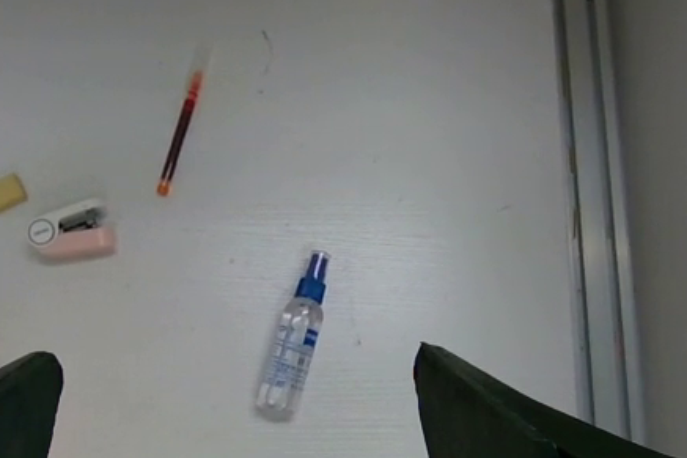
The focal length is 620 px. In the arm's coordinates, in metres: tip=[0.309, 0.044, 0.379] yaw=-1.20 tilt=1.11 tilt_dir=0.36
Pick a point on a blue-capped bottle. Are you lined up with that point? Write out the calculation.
Blue-capped bottle: at (294, 343)
Going straight down, the gripper lands at: (249, 409)
Offset right in the picture: about 0.036 m
Offset up in the picture: about 0.050 m
Picture right, in the arm's axes = (cos(yaw), sin(yaw)) = (cos(-1.20), sin(-1.20)) = (0.362, -0.932)
Picture up, in the arm's axes = (-sin(yaw), cos(yaw)) = (0.932, 0.362)
Move = offset right * picture right + offset up * picture up = 0.036 * (0.362, -0.932) + 0.050 * (0.932, 0.362) = (0.060, -0.015) m
New position = tip + move = (0.309, 0.044) + (0.060, -0.015) = (0.369, 0.029) m
Length of the move = sqrt(0.060^2 + (-0.015)^2) = 0.062 m
Lined up (within 0.02 m)? 0.062 >= 0.02, so no
